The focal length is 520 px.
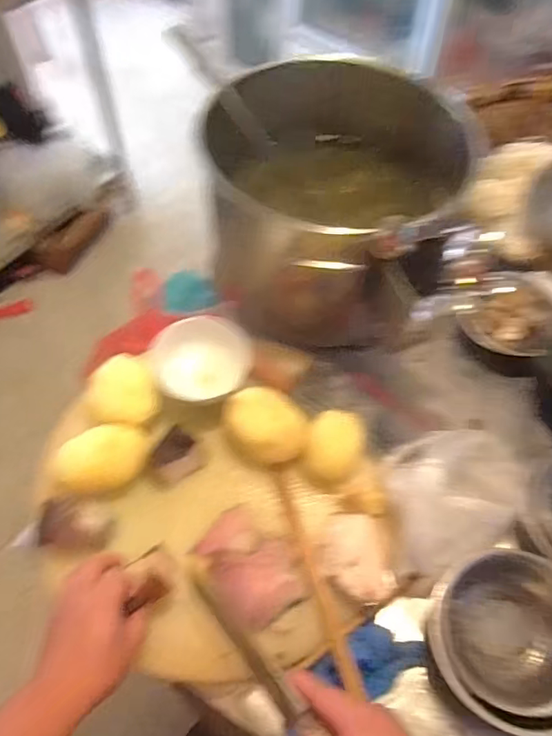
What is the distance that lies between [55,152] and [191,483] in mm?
1622

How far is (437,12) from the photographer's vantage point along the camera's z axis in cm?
177.8

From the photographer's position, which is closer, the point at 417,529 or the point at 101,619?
the point at 101,619

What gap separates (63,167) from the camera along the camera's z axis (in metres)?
1.84

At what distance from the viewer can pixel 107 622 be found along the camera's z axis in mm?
410

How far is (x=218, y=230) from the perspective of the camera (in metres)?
0.72

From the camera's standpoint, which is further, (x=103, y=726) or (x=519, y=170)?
(x=103, y=726)

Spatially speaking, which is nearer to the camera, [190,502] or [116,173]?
[190,502]

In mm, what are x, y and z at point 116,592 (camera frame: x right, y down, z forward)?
(-139, 195, 431)

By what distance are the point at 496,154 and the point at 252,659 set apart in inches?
37.72

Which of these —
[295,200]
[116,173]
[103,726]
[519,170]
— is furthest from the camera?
[116,173]

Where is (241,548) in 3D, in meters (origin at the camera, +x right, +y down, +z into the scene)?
(-0.036, 0.193, 0.531)

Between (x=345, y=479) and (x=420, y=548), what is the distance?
10.8 cm

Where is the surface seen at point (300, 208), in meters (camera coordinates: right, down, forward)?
(0.036, -0.226, 0.776)

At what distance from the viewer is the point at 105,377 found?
1.972 ft

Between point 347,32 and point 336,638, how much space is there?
236.5cm

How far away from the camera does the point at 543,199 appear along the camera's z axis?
0.93m

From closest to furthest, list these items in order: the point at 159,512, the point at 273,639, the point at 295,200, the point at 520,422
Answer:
1. the point at 273,639
2. the point at 159,512
3. the point at 520,422
4. the point at 295,200

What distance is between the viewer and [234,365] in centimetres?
62.7

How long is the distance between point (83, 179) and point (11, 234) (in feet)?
1.04

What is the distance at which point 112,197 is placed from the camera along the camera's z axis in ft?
6.58

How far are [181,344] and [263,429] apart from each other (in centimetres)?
14.1

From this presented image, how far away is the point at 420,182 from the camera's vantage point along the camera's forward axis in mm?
775
